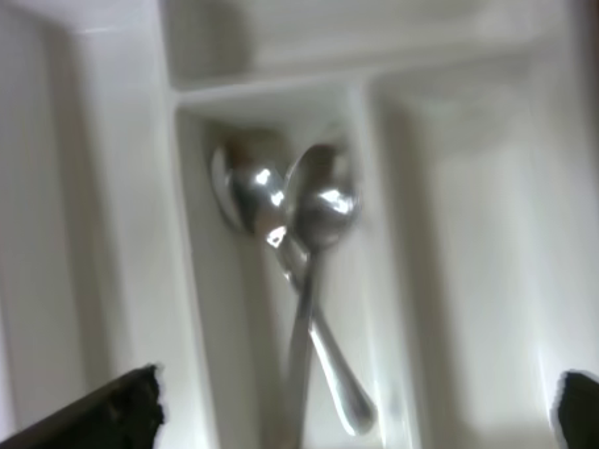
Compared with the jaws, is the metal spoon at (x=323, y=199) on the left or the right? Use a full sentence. Relative to my fingers, the metal spoon at (x=323, y=199) is on my left.
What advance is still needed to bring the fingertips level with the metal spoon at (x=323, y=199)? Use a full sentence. To be level with the metal spoon at (x=323, y=199), the gripper must still advance 17.3 cm.
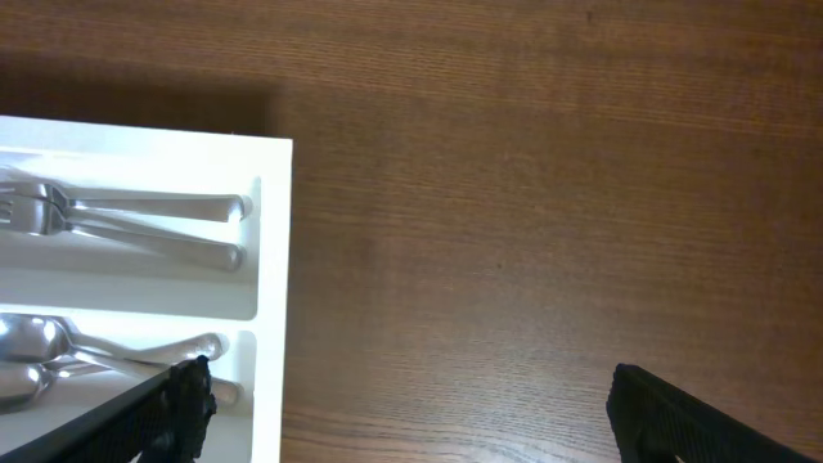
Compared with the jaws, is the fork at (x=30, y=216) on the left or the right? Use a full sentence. Relative to my fingers, the fork at (x=30, y=216) is on my left.
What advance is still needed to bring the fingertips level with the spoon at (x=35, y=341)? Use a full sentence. To be level with the spoon at (x=35, y=341), the gripper must still advance 16.8 cm.
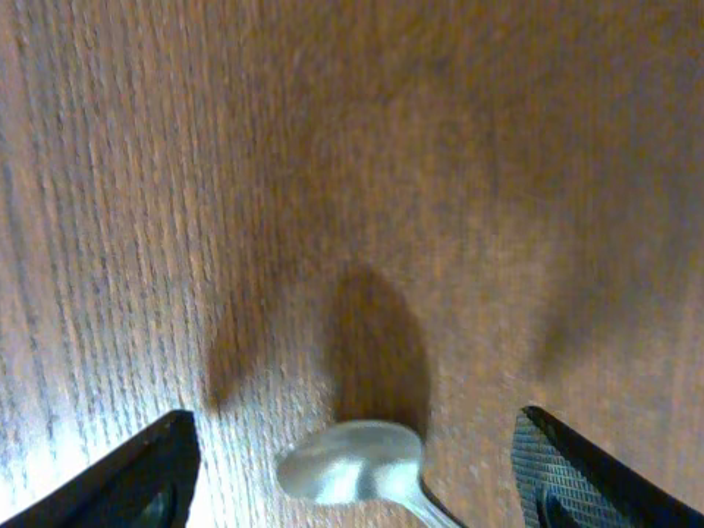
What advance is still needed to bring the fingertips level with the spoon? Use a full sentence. To be level with the spoon, the gripper must still advance 0.7 cm.
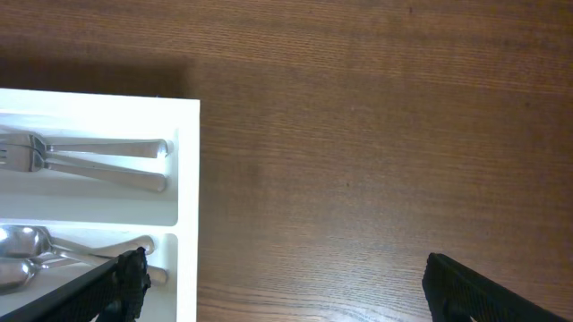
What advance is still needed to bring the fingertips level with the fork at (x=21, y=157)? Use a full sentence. To be level with the fork at (x=21, y=157), the gripper must still advance 20.1 cm.
